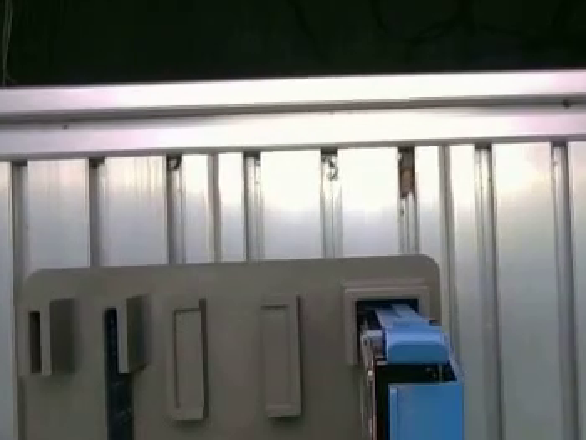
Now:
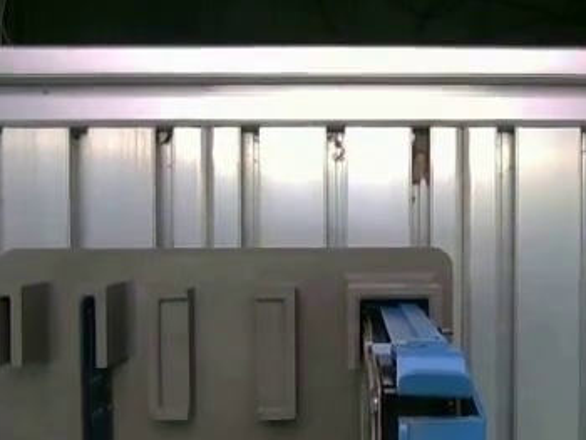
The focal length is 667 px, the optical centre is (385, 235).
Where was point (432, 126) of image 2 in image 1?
[416, 145]
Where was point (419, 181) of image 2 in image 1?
[406, 196]
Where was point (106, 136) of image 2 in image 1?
[121, 165]
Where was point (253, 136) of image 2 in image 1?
[255, 160]
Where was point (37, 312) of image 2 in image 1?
[63, 325]
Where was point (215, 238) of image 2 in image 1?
[222, 253]
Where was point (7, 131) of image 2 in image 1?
[32, 163]
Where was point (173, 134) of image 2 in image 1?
[182, 161]
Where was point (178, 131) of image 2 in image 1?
[186, 158]
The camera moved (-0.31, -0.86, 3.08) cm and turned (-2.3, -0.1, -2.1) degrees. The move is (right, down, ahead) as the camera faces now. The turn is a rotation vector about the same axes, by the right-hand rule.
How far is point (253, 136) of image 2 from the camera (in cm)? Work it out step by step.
Match in image 1: (255, 160)
Lens distortion: small
Corrected for the turn = (255, 160) rotated by (2.3, 0.1, 2.1) degrees = (259, 128)
Shift in y = 128 - 136 = -8 px, too small to triangulate
Depth by eye: about 31.3 cm
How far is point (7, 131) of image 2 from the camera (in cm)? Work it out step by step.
Match in image 1: (32, 163)
Lens distortion: small
Corrected for the turn = (32, 163) rotated by (2.3, 0.1, 2.1) degrees = (35, 123)
Shift in x = 35 - 7 = 28 px
Pixels from centre = 35 - 385 = -350 px
Depth = (focal length * move right - pixels from centre * move ahead) / shift = (667 * (-0.31) - (-350) * 3.08) / 28 = (-206.77 - (-1078)) / 28 = 871.23 / 28 = 31.1 cm
